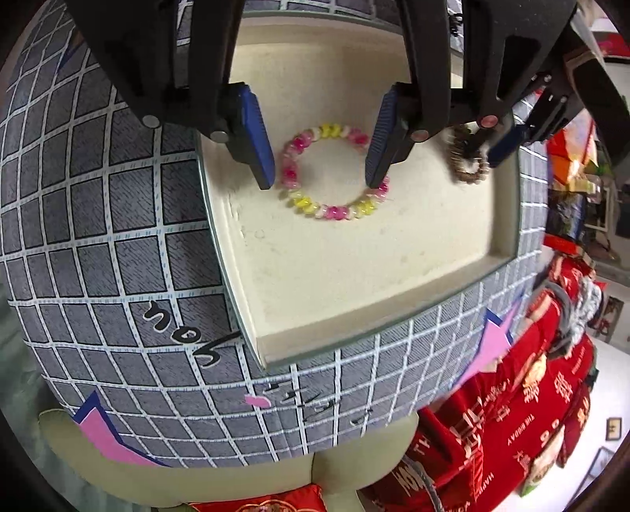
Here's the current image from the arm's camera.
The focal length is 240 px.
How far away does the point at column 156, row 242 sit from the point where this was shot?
~12.7 centimetres.

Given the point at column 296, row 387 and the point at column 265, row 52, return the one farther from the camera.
The point at column 296, row 387.

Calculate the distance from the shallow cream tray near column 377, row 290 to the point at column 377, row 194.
~7.6 centimetres.

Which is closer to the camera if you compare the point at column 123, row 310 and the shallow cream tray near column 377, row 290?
The point at column 123, row 310.

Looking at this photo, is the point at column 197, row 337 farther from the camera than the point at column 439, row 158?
Nope.

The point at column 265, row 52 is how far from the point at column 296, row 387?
~26.1 centimetres.

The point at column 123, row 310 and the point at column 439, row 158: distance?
~27.7 centimetres.

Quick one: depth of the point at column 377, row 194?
~16.7 centimetres.

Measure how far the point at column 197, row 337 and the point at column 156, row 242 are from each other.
~7.2 centimetres.

